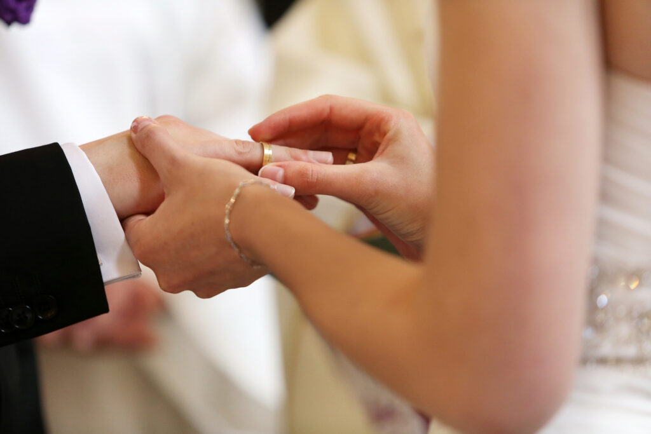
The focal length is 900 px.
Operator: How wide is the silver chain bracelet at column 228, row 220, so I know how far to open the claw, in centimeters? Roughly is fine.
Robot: approx. 6cm
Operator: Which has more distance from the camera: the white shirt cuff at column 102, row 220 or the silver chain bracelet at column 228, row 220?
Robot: the white shirt cuff
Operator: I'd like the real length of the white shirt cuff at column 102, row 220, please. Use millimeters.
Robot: approx. 127mm
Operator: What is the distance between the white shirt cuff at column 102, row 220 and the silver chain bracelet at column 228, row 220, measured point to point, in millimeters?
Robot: approx. 162mm
